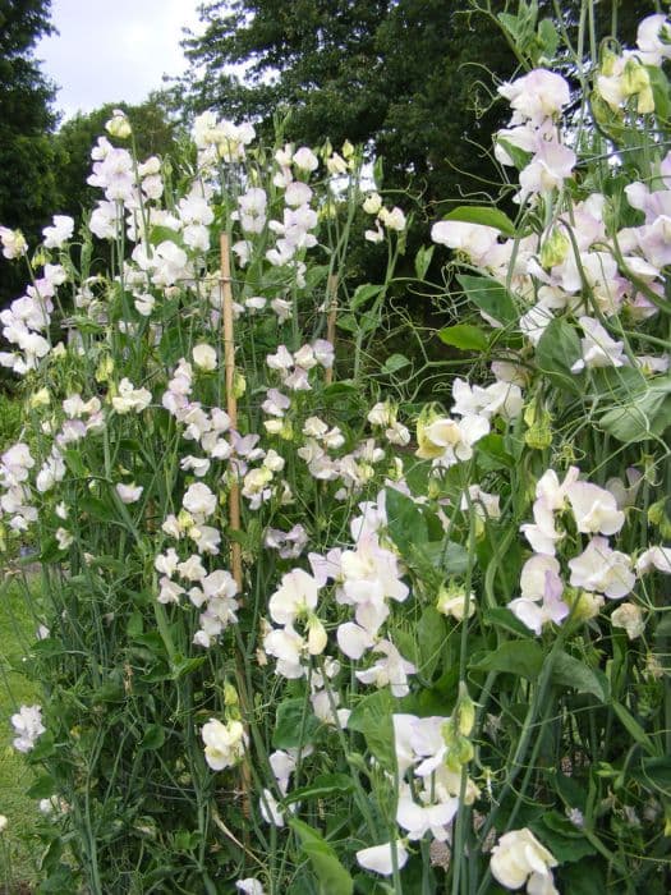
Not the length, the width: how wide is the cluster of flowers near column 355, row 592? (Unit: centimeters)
14
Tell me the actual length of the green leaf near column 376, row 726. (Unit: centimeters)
6
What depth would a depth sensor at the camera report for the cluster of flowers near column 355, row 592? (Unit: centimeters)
122
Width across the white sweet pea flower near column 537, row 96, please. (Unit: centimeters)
5
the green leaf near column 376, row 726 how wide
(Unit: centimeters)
4
